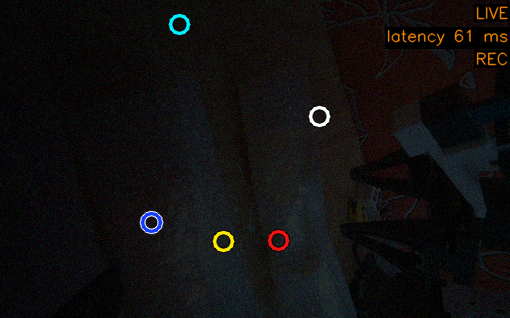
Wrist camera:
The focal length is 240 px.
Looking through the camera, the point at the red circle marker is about 0.31 m away.
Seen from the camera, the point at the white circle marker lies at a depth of 0.54 m.
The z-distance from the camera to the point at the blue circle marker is 0.16 m.
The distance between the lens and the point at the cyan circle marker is 0.29 m.
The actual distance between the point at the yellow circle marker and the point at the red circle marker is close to 0.15 m.
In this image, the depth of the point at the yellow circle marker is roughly 0.18 m.
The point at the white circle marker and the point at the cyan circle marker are 0.35 m apart.
